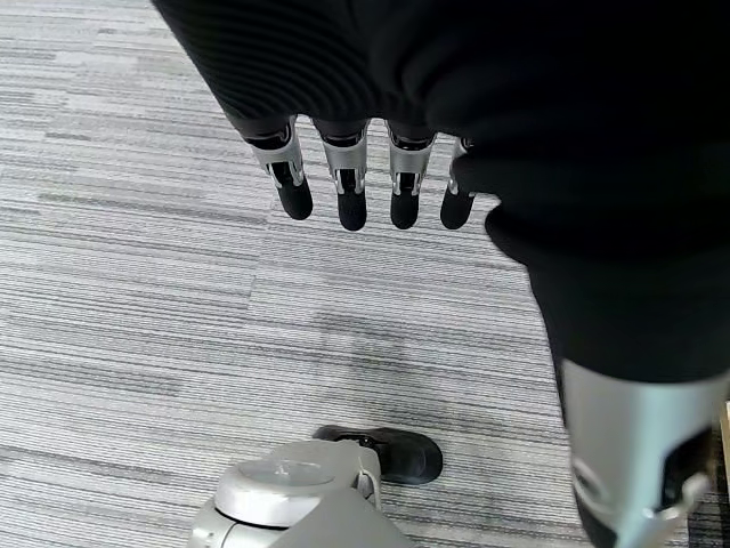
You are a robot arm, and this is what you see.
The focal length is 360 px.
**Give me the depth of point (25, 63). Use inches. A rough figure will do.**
28 in.

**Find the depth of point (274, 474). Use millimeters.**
225 mm.

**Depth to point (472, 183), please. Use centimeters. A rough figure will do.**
7 cm.

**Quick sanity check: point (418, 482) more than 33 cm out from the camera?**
Yes.

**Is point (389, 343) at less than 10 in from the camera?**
No.

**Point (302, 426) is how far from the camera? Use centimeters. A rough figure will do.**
52 cm.

